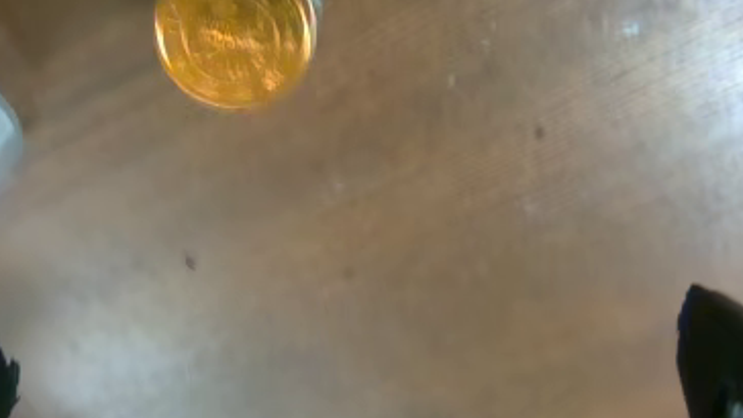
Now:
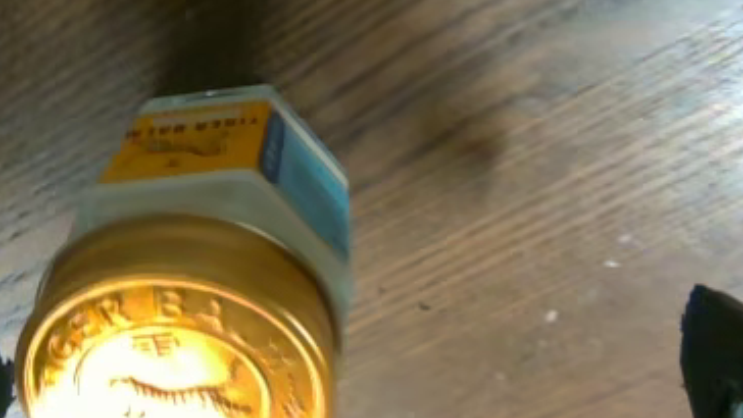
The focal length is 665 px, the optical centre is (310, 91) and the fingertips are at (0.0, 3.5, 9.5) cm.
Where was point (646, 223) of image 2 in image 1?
[503, 16]
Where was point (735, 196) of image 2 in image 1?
out of view
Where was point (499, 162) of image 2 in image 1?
out of view
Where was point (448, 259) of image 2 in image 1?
[384, 38]
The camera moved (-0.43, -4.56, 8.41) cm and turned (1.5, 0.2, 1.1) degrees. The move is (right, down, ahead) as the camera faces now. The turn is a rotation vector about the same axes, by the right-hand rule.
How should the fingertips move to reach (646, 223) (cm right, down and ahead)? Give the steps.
Match in image 1: (503, 16)
Lens distortion: small
Without the rotation = (503, 16) rotated by (-1.5, -0.2, -1.1) degrees = (499, 30)
Parallax in y = 30 - 223 = -193 px
Pixels from centre = 30 - 91 = -61 px
Depth = (focal length · move down - pixels from centre · move ahead) / parallax = (665 · (-4.56) - (-61) · 8.41) / (-193) = (-3032.4 - (-513.01)) / (-193) = -2519.39 / (-193) = 13.1 cm
Right of the camera = (x - centre x) · depth / focal length = (646 - 310) · 13.1 / 665 = 6.6 cm
Down from the camera = (y - centre y) · depth / focal length = (223 - 91) · 13.1 / 665 = 2.6 cm
Offset = (right, down, depth) - fingertips = (6.6, 2.6, 13.1) - (0.0, 3.5, 9.5) = (6.6, -0.9, 3.6) cm
Between the fingers? no
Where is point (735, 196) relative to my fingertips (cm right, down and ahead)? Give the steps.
Match in image 1: out of view, so can't triangulate
Estimated depth ≈ 12.4 cm
Right of the camera = (x - centre x) · depth / focal length = (735 - 310) · 12.4 / 665 = 7.9 cm
Down from the camera = (y - centre y) · depth / focal length = (196 - 91) · 12.4 / 665 = 2.0 cm
Offset = (right, down, depth) - fingertips = (7.9, 2.0, 12.4) - (0.0, 3.5, 9.5) = (7.9, -1.5, 2.9) cm
Between the fingers? no
